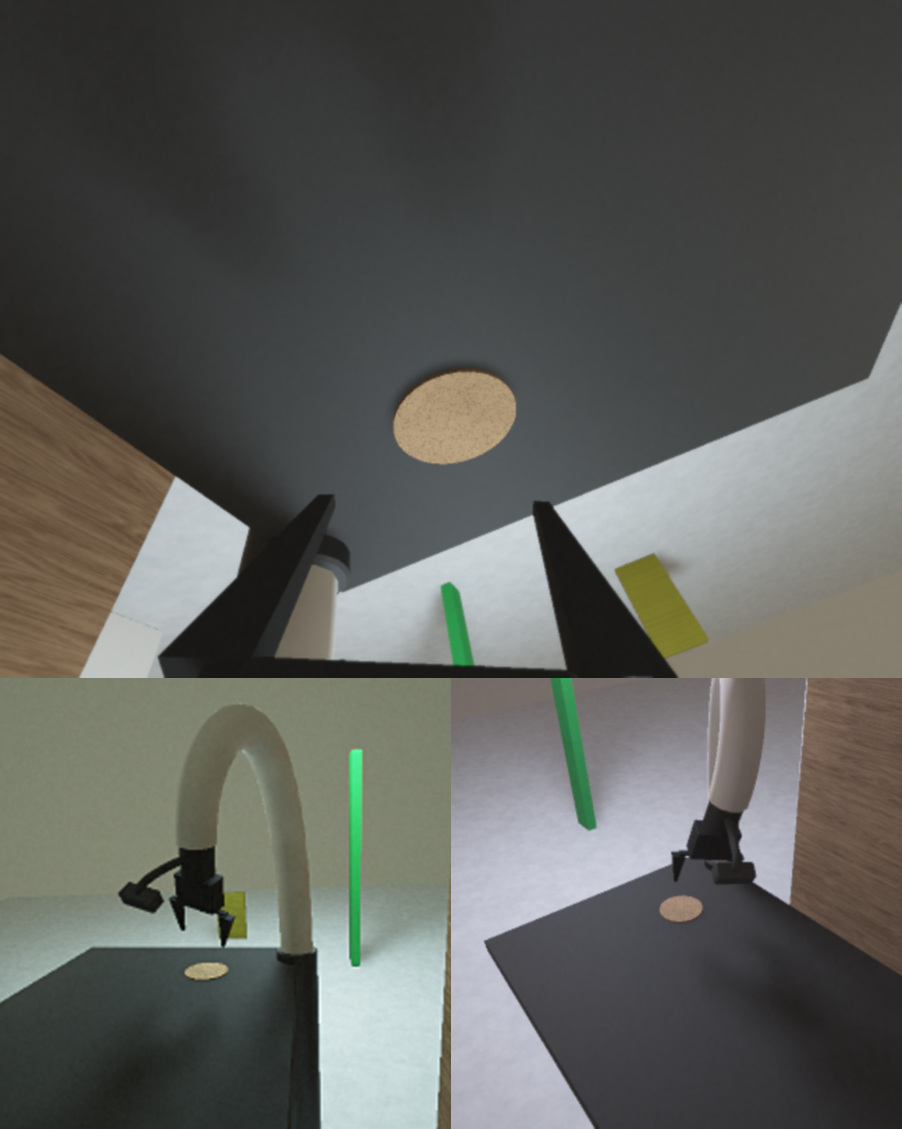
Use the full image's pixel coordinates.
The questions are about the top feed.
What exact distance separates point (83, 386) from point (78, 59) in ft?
0.509

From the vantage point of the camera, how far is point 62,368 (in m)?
0.192

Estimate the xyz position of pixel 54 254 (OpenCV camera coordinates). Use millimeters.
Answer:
(-174, -37, 164)

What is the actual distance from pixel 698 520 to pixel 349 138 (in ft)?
7.787

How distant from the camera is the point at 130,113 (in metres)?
0.144

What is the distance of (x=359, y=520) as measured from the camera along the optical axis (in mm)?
312

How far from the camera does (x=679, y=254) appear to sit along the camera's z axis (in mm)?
231

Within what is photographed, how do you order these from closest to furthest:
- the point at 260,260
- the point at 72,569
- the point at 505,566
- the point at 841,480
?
1. the point at 260,260
2. the point at 72,569
3. the point at 505,566
4. the point at 841,480

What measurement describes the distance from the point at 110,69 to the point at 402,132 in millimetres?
107

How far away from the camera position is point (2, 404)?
1.465 feet

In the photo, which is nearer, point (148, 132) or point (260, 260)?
point (148, 132)

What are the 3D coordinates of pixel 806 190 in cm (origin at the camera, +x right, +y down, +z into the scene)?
(21.3, -8.8, 22.4)

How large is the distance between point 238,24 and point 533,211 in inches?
5.64

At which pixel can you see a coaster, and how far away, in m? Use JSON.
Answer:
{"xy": [454, 415], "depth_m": 0.262}

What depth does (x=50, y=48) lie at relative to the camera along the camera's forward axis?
13.0 centimetres

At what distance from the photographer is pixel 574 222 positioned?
205 millimetres

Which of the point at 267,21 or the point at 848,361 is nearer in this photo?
the point at 267,21

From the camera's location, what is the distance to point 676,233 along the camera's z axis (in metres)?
0.222
